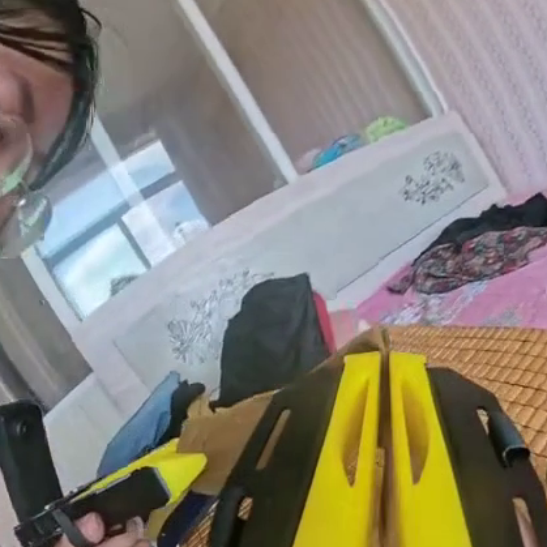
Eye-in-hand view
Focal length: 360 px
Q1. Give the depth of the point at (187, 362) relative to the camera.
[1] 1147mm
[2] 288mm
[3] 575mm
A1. [1] 1147mm

Q2. Give the depth of the point at (342, 159) relative to the camera.
[1] 821mm
[2] 1401mm
[3] 481mm
[4] 282mm
A2. [2] 1401mm

Q3. Give the depth of the point at (203, 315) relative to the camera.
[1] 1180mm
[2] 1845mm
A3. [1] 1180mm

Q4. Give the depth of the point at (423, 280) relative to the camera.
[1] 232mm
[2] 508mm
[3] 1110mm
[4] 106mm
A4. [3] 1110mm

